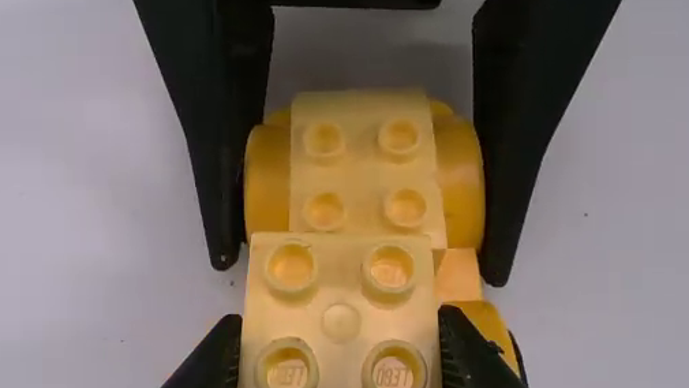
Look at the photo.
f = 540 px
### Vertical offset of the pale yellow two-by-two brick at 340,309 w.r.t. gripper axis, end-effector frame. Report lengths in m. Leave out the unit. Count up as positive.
0.010

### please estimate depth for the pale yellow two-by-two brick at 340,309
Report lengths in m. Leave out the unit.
0.089

